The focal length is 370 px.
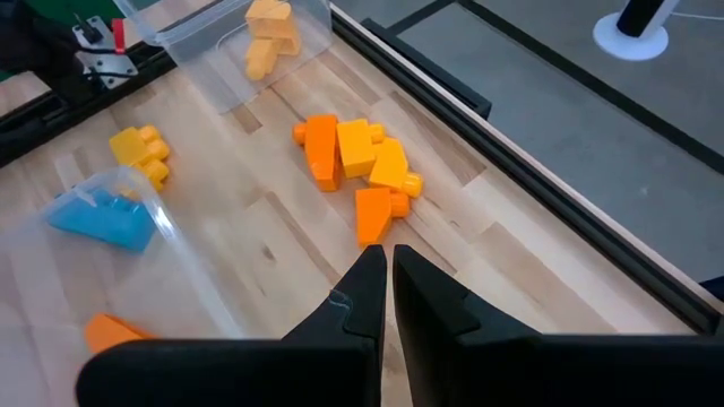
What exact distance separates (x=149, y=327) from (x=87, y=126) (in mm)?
342

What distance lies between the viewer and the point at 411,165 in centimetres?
45.7

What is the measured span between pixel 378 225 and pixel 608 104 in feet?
4.98

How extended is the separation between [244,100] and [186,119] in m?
0.09

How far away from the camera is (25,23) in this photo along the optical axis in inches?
16.77

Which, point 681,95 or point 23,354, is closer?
point 23,354

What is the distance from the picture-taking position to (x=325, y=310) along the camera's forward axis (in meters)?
0.07

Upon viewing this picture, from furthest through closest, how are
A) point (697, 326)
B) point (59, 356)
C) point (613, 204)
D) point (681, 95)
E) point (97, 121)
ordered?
point (681, 95)
point (613, 204)
point (97, 121)
point (59, 356)
point (697, 326)

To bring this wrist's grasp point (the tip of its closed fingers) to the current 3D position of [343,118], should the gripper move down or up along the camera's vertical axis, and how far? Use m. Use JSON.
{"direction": "up", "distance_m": 0.131}

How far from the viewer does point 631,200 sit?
127.7cm

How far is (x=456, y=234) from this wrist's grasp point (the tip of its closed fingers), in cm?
31.7

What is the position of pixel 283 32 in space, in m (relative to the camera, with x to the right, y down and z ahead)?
(-0.102, -0.223, 0.484)

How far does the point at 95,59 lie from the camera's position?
0.56m

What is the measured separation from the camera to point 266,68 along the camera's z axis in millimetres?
512

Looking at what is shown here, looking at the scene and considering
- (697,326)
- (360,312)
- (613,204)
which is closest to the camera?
(360,312)

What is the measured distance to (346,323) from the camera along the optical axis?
0.202ft

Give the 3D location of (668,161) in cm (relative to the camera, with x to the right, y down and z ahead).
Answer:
(112.5, -14.5, 133.2)

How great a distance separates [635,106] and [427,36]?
93.2 cm

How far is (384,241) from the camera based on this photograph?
0.41m

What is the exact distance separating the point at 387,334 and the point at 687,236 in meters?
1.34

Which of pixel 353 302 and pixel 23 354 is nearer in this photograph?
pixel 353 302

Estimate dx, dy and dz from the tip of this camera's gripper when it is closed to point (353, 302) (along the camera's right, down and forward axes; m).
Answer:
(-0.012, 0.001, -0.040)

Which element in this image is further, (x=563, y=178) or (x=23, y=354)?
(x=563, y=178)

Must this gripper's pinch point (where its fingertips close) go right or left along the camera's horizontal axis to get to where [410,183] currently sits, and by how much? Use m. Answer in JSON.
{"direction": "right", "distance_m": 0.045}

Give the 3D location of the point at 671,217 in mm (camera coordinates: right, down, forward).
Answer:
(1055, 58, 1235)

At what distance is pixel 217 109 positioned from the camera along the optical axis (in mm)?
514

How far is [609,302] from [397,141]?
0.907 ft
